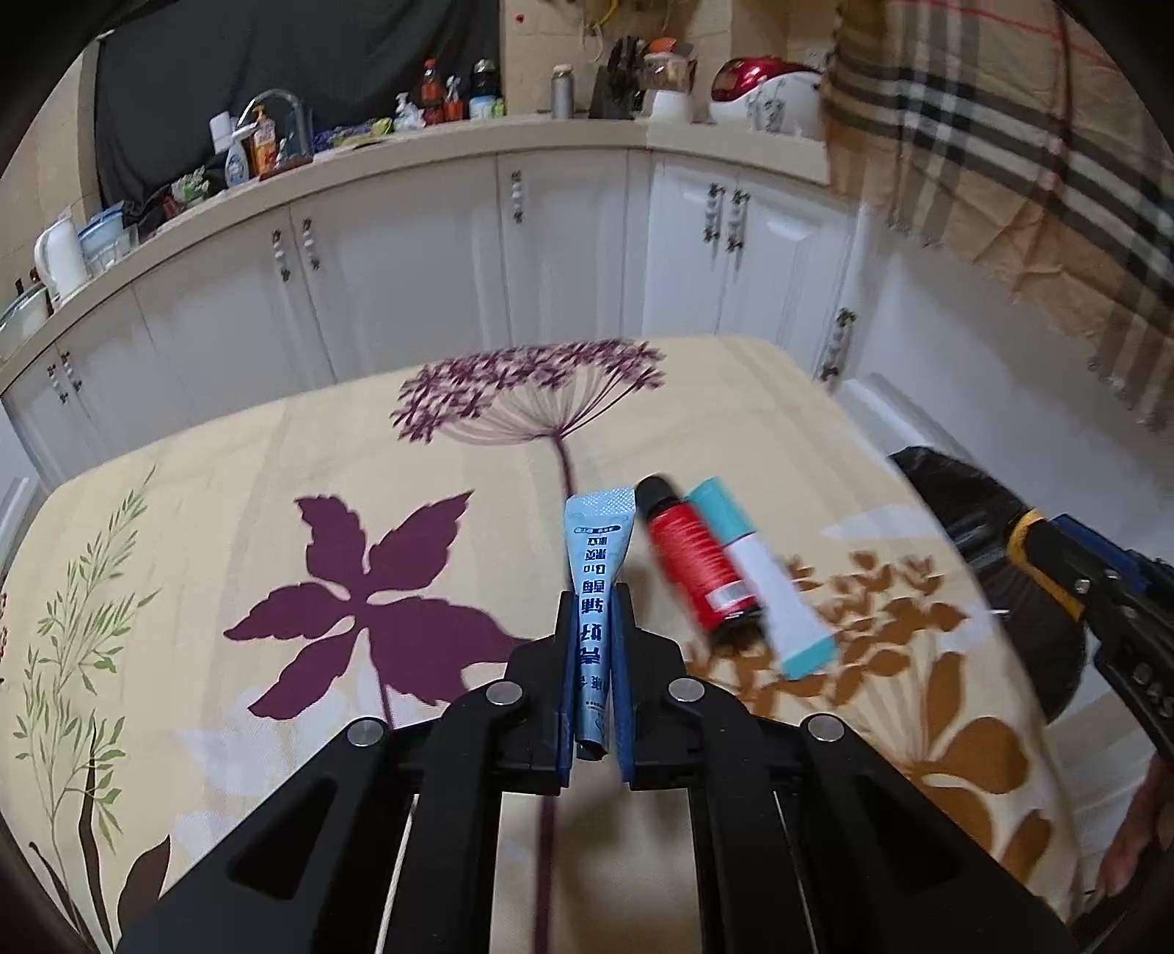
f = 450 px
<question>Width of the red bottle at pixel [695, 561] please. In metres, please. No need to be exact. Tell me briefly.</question>
<answer>Something like 0.02 metres.</answer>
